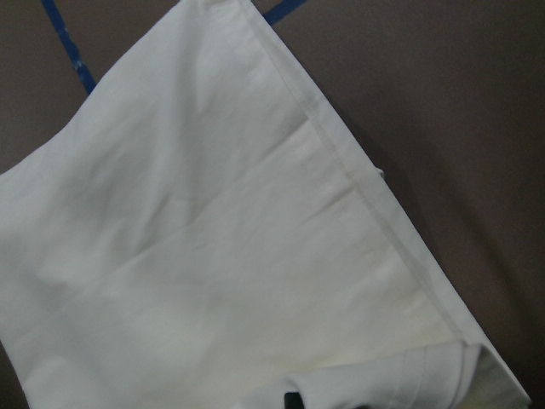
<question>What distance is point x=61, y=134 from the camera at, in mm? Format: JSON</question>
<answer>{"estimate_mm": 309}</answer>
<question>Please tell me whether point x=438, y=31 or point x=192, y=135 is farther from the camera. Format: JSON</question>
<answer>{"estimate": "point x=192, y=135"}</answer>
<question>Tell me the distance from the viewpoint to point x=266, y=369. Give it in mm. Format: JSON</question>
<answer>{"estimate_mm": 266}</answer>
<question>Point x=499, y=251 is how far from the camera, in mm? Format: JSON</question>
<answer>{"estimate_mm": 233}</answer>
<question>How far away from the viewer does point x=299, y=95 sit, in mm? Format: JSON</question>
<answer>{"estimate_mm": 259}</answer>
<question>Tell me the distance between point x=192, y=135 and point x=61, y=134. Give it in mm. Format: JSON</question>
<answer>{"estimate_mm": 113}</answer>
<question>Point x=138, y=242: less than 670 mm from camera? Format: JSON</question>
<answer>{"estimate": true}</answer>
